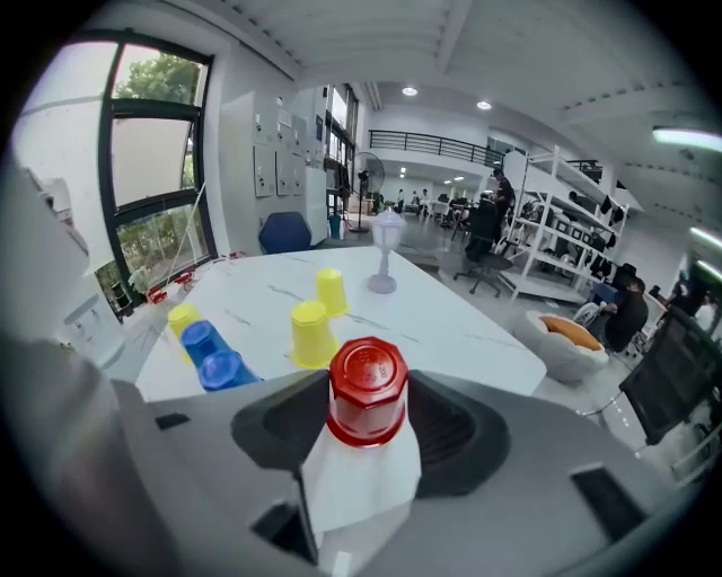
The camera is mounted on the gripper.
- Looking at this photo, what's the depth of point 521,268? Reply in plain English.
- The camera is 1.9 m from point 521,268.
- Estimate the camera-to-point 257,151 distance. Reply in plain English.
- Estimated at 1.0 m.
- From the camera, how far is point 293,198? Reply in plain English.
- Looks like 1.7 m.
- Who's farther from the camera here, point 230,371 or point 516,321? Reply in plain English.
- It would be point 516,321.
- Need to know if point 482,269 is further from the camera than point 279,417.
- yep
